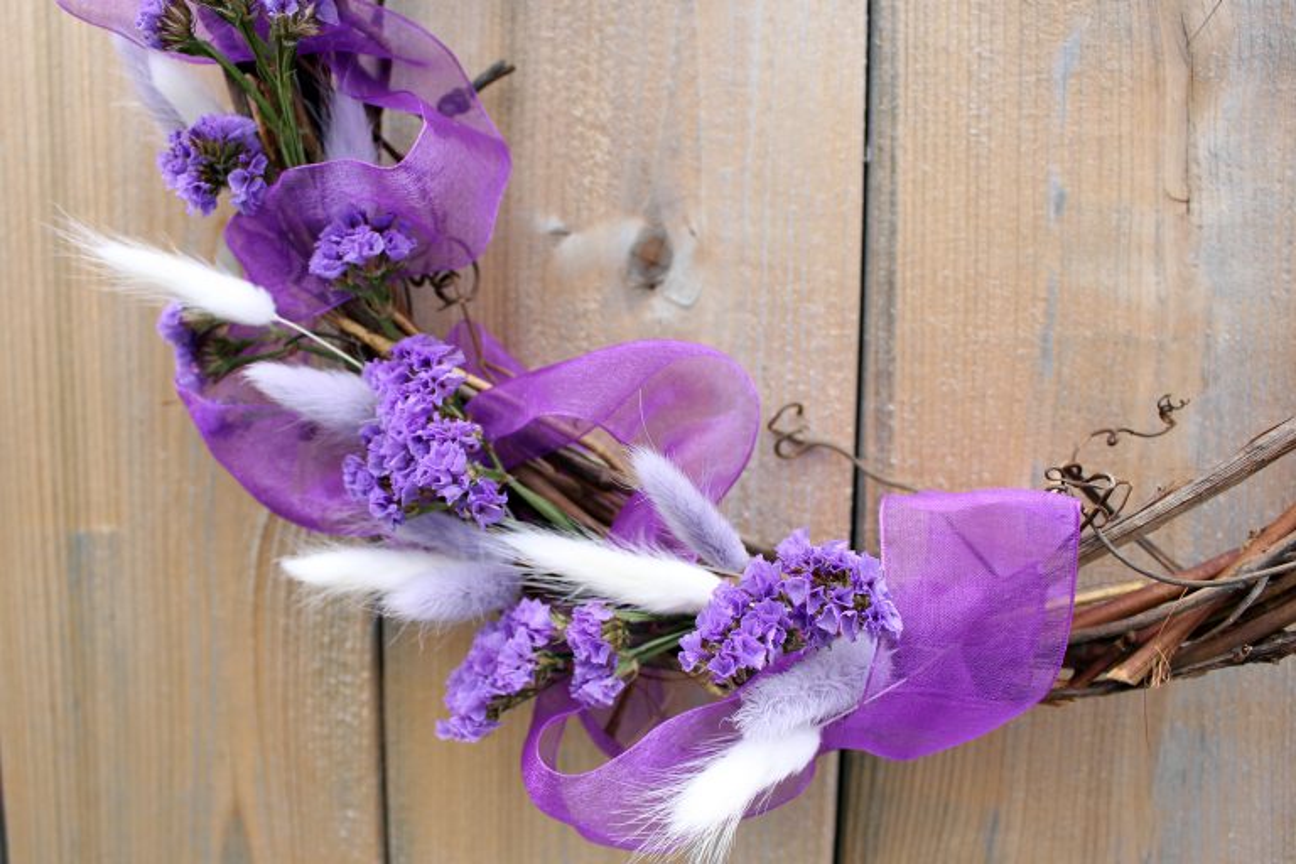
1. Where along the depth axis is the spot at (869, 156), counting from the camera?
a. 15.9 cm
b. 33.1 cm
b
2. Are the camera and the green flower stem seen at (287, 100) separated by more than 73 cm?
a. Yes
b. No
b
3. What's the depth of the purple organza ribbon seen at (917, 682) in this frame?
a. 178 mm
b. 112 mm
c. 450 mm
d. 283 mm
d
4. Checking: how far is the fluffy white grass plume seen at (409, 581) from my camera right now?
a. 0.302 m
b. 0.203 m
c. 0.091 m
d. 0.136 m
a
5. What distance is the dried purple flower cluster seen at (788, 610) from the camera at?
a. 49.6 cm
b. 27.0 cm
b
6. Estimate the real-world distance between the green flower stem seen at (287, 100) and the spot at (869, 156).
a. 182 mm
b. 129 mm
b
